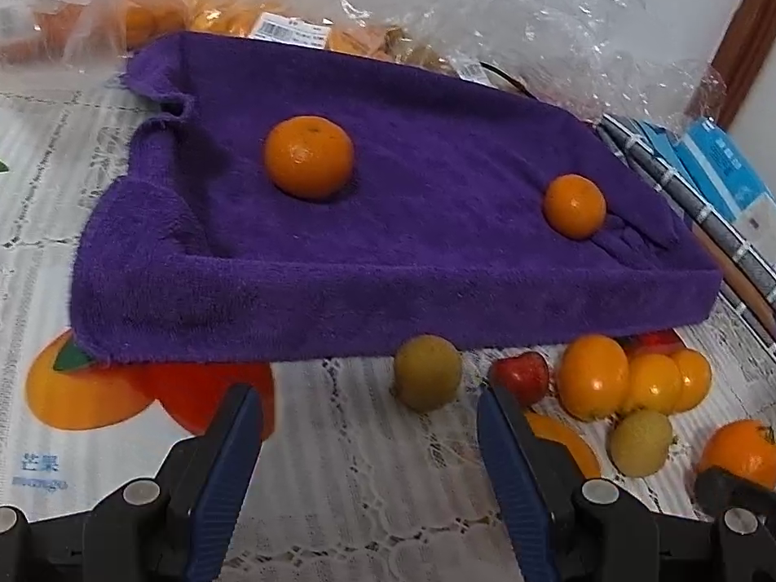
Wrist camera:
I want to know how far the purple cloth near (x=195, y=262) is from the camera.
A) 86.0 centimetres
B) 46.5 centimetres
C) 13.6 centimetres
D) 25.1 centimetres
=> C
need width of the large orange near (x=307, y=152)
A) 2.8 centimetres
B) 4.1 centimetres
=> B
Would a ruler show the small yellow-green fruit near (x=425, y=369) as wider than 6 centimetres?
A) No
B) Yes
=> A
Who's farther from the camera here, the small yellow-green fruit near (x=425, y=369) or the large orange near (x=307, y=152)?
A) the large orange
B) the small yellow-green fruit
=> A
